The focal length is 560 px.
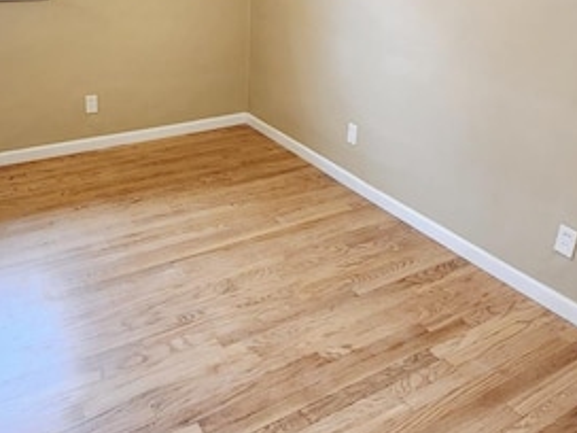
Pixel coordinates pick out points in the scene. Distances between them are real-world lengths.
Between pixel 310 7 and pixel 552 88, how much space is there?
150 cm

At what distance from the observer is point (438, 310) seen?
7.64 feet

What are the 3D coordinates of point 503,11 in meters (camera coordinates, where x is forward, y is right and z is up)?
(2.17, 0.84, 0.82)

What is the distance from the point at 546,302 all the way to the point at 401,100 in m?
1.05

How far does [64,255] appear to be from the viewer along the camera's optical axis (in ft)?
7.97

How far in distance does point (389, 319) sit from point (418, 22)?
1.31 metres

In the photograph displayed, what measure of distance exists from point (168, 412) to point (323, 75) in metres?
2.06

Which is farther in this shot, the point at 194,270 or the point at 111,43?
the point at 111,43

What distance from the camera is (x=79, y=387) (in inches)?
72.4

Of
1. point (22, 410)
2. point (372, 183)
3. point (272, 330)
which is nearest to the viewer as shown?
point (22, 410)

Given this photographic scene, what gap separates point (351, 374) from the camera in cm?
200

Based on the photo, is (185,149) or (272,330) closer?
(272,330)

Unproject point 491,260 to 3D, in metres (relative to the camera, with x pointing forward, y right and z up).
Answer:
(2.55, 0.84, -0.15)

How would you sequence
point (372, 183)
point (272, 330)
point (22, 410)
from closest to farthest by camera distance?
point (22, 410) → point (272, 330) → point (372, 183)

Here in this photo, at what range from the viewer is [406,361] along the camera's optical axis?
2072mm

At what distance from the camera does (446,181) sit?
2652mm

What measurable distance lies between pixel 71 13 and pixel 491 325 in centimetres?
261

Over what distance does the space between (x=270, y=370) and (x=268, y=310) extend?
30 centimetres

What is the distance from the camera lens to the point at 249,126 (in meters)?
3.98

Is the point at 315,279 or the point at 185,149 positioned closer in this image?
the point at 315,279

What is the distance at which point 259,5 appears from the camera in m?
3.52

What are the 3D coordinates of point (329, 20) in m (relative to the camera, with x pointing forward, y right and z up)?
(3.02, 0.22, 1.11)

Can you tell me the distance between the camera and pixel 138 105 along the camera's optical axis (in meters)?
3.50
